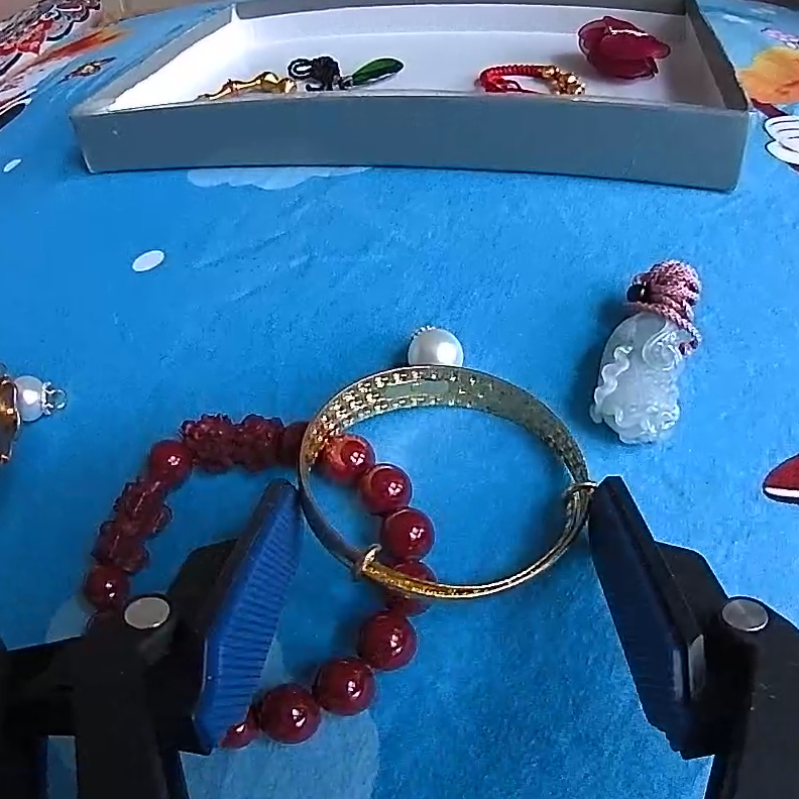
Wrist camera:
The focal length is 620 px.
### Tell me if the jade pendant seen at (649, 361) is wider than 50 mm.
No

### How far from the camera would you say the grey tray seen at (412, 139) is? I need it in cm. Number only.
22.3

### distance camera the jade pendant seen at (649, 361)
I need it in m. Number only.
0.144

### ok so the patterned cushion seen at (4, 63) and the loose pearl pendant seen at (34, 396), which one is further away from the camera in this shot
patterned cushion

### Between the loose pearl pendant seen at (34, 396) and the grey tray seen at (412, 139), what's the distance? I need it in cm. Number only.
15.8

